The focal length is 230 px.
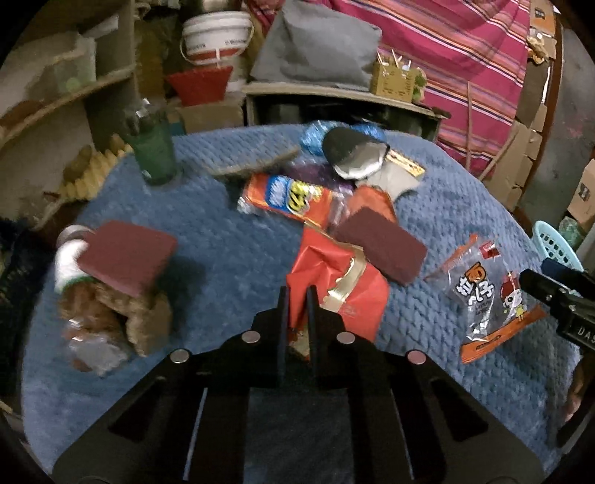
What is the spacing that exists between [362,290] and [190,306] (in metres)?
0.131

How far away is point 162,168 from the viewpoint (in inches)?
9.97

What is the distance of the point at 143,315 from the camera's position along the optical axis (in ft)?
0.370

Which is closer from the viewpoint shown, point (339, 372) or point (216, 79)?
point (339, 372)

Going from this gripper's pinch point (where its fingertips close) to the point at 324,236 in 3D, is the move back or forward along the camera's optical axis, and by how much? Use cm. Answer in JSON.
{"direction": "forward", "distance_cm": 1.9}

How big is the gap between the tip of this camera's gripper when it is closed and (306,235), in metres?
0.041

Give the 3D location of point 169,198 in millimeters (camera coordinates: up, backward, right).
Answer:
(50, -265, -167)

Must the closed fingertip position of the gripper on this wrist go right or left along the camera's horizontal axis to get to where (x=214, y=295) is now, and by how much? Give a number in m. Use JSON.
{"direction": "left", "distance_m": 0.067}

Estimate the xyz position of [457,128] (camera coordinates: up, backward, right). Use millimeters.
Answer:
(682, -1066, 1009)

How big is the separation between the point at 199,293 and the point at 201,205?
0.122 m

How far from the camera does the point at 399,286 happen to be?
187 mm

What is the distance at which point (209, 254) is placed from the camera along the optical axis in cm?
20.5

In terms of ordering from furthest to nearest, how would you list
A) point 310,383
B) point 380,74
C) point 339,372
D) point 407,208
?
1. point 380,74
2. point 407,208
3. point 310,383
4. point 339,372

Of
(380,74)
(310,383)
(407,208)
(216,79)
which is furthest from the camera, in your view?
(380,74)

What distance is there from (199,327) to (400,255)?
0.181 meters

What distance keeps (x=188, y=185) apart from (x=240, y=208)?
112 mm

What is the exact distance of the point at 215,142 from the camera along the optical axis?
0.365 m

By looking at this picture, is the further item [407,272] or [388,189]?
[388,189]

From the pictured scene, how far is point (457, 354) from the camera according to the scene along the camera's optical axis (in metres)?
0.134

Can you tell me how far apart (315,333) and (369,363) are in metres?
0.025

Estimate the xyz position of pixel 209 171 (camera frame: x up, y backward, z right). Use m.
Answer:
(0.098, -0.314, -0.129)

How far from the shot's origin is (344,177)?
0.268 m

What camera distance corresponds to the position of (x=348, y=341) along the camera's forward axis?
73 millimetres

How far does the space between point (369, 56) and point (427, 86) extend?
598 mm

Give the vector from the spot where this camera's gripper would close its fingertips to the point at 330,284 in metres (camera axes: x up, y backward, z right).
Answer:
(0.006, -0.006, 0.020)

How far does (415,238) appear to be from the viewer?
21.5 centimetres

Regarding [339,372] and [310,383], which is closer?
[339,372]
